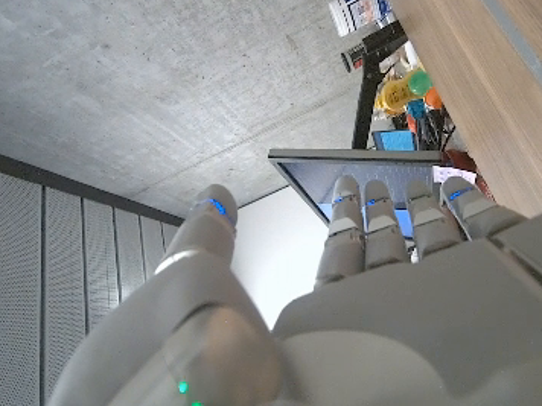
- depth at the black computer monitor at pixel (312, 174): 0.81 metres
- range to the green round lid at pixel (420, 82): 1.05 metres
